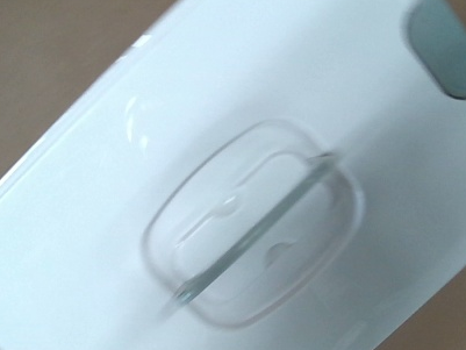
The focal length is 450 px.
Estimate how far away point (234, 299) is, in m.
0.28
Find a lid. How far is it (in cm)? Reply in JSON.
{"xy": [252, 113], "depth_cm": 25.6}
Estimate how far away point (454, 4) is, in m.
0.38
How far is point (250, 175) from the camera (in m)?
0.26
